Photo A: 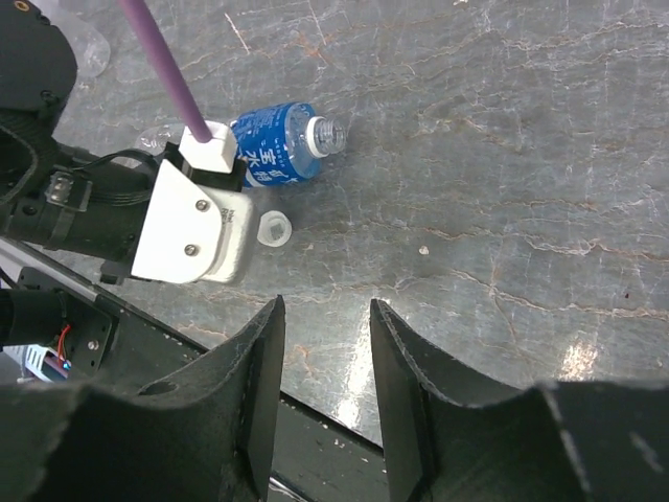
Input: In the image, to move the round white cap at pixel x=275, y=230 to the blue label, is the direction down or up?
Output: Up
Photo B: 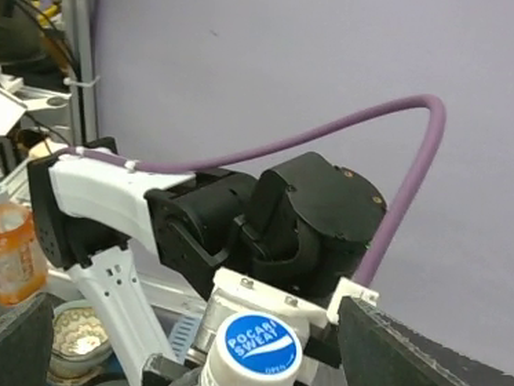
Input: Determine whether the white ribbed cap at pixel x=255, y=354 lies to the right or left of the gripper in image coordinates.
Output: Right
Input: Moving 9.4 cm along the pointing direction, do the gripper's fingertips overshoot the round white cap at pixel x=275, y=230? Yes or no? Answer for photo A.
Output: No
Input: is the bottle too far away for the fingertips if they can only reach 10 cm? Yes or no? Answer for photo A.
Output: Yes
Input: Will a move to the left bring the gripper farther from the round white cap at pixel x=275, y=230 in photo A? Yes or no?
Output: No
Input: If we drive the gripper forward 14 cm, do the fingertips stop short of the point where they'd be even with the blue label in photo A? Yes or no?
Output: Yes
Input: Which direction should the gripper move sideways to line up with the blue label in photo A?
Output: Left
